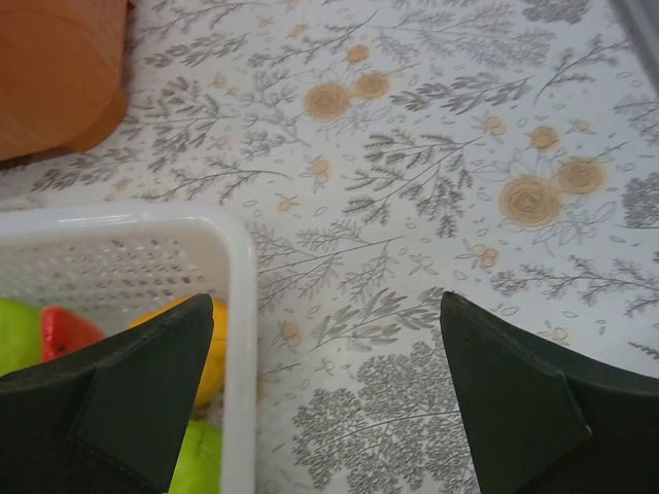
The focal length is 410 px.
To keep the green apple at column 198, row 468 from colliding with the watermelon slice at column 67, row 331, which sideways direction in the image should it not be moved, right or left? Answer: left
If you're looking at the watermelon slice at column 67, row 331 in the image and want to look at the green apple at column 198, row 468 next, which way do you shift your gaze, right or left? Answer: right
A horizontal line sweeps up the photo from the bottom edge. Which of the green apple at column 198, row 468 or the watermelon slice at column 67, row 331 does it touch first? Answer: the green apple
